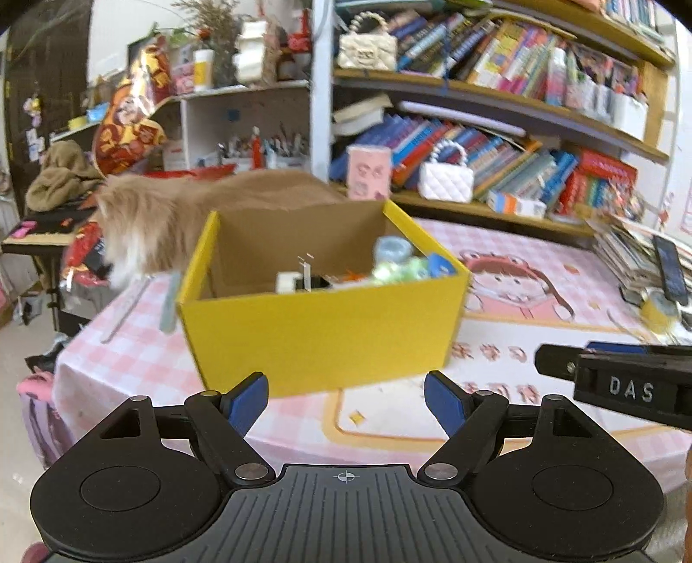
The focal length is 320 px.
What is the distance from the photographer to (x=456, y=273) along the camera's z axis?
271 mm

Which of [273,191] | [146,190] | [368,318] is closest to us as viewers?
[368,318]

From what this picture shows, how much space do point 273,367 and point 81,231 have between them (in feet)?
2.20

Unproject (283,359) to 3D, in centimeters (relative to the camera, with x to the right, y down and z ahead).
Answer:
(-5.3, 5.0, 26.1)

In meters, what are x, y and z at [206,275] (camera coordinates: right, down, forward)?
(-0.139, -0.023, 0.297)

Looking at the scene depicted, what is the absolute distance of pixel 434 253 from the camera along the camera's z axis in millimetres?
267

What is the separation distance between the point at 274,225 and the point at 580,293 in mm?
525

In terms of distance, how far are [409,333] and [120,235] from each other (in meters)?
0.46

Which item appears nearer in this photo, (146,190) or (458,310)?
(458,310)

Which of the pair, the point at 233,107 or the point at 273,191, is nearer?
the point at 273,191

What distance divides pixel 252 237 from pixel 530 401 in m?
0.39

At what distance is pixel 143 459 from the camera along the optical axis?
56 millimetres

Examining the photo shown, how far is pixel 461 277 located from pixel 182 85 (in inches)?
35.94

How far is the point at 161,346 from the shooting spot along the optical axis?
330 millimetres

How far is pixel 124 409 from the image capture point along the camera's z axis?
0.249ft

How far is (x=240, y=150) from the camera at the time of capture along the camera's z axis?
83.8 centimetres

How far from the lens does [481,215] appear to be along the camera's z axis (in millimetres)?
692

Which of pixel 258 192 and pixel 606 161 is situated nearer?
pixel 258 192

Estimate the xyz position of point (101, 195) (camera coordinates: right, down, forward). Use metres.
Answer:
(-0.395, -0.165, 0.387)

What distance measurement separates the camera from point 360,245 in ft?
1.47

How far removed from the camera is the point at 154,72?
0.61m

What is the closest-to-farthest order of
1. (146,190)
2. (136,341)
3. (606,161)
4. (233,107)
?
(136,341), (146,190), (606,161), (233,107)

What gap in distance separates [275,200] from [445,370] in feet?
1.26
